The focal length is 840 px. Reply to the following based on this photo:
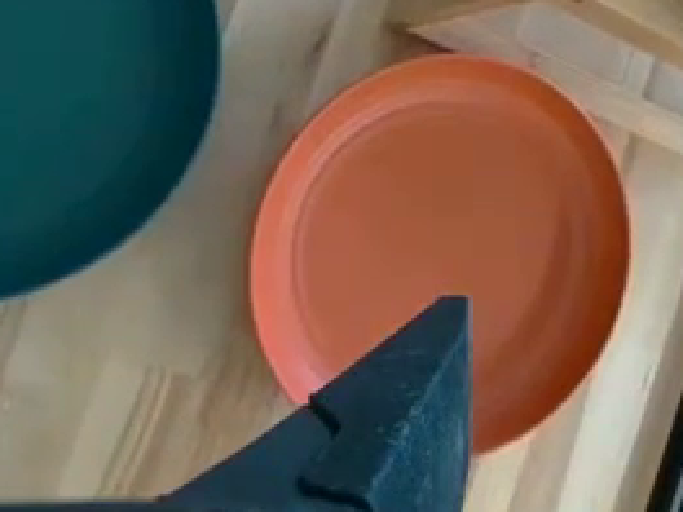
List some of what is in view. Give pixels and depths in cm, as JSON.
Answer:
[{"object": "terracotta plate", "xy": [441, 249], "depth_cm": 42.2}]

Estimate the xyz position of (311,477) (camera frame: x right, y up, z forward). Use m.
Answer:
(-0.002, -0.016, 0.064)

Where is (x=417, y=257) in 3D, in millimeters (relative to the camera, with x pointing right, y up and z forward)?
(39, 0, 419)

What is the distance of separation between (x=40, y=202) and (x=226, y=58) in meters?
0.10

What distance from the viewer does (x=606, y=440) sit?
0.48 m

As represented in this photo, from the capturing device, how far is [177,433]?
0.41 meters

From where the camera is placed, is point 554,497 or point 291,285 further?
point 554,497

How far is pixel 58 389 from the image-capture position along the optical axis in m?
0.39

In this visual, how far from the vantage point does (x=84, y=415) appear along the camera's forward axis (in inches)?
15.63

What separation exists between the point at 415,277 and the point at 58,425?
166 mm

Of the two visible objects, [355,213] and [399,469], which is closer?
[399,469]

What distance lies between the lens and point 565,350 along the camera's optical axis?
438 millimetres

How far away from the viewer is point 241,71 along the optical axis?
0.39 meters

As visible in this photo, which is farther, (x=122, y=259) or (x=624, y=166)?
(x=624, y=166)

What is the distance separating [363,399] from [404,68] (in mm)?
321

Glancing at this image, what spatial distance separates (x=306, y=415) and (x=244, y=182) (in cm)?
33.0

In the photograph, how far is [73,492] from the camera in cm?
40.1

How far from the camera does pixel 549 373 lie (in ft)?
1.43
